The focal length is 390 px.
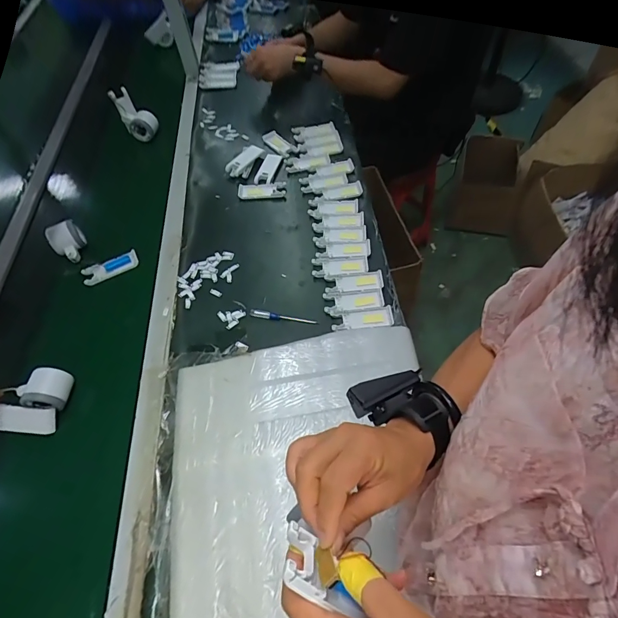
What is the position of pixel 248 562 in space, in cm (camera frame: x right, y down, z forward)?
(-7.6, 31.9, 48.4)

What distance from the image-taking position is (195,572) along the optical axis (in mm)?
478

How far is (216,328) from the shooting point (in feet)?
2.234

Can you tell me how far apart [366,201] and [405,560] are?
0.654 metres

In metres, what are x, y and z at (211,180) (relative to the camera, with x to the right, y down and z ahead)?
(-0.221, -0.291, 0.872)

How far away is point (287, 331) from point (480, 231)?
1353mm

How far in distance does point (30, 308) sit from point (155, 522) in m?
0.474

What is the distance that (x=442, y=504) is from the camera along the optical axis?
298 mm

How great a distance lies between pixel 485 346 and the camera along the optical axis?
393 mm

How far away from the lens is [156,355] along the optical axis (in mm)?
649

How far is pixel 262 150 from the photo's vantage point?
905 millimetres

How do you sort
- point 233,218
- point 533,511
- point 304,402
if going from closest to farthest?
1. point 533,511
2. point 304,402
3. point 233,218

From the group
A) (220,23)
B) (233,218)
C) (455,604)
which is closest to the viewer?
(455,604)

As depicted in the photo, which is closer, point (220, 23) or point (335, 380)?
point (335, 380)

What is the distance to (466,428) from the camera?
290mm

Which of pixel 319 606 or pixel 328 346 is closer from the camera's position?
pixel 319 606

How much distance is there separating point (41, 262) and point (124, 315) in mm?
211

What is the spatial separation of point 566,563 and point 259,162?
2.872ft

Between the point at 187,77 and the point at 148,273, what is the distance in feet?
2.324

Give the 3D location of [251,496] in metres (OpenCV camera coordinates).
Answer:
(-0.079, 0.254, 0.523)

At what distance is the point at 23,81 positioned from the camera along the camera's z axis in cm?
127.5

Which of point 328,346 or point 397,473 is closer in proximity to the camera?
point 397,473

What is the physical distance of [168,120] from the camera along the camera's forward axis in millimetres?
1028
